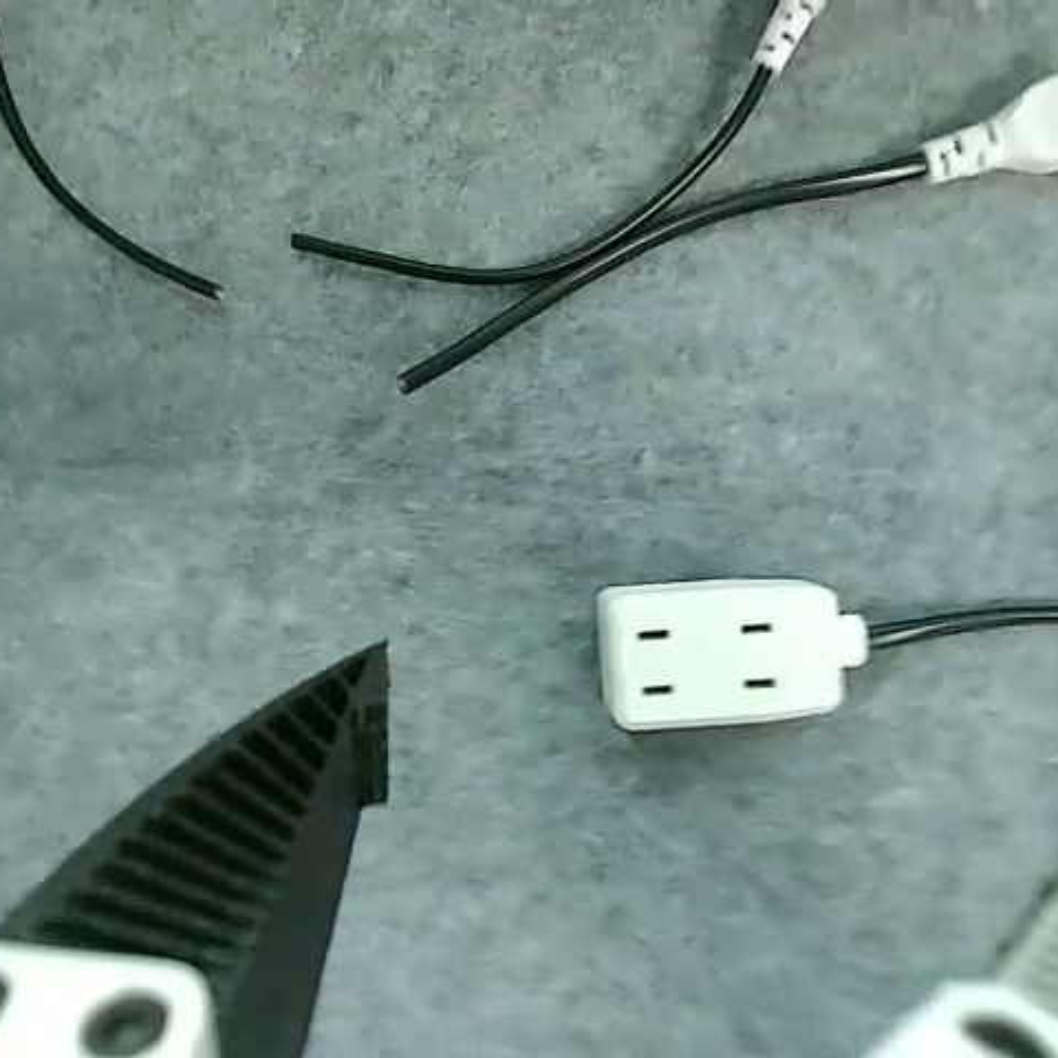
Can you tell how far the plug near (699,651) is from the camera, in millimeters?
Approximately 210 mm.
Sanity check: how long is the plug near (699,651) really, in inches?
Around 2.3 in, longest side.
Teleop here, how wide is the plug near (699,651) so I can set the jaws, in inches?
Close to 1.2 in.
